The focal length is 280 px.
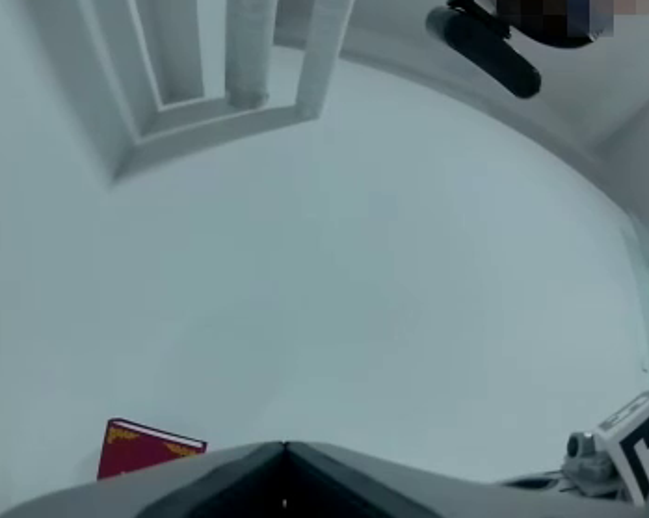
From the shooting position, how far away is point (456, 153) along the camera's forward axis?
3.311 ft

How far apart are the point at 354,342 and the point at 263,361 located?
0.204m

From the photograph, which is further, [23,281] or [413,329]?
[413,329]

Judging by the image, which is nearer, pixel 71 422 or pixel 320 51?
pixel 71 422

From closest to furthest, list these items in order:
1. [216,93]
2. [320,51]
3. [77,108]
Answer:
[77,108], [320,51], [216,93]

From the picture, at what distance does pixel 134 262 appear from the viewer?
559 mm

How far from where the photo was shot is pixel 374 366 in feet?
1.932

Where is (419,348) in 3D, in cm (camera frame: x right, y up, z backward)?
(22.8, -20.4, -63.4)

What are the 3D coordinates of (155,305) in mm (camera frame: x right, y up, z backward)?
(-363, -92, -529)

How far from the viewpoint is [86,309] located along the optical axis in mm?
483

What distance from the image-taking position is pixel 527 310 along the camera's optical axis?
775mm

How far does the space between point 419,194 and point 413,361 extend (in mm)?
497

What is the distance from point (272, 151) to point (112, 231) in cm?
48.6

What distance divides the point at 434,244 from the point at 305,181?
0.392m

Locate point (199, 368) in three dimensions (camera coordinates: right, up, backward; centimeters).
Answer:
(-24.9, -21.8, -49.7)

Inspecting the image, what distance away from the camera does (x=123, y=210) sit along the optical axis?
61.0 cm

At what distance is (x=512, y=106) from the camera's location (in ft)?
4.526

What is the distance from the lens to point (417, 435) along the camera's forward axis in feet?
1.779

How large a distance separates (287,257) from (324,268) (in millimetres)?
91

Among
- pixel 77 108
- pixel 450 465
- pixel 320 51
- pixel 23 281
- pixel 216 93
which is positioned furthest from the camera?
pixel 216 93

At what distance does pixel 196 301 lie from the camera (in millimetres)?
557

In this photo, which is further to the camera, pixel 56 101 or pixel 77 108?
pixel 77 108

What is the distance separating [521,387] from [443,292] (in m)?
0.355
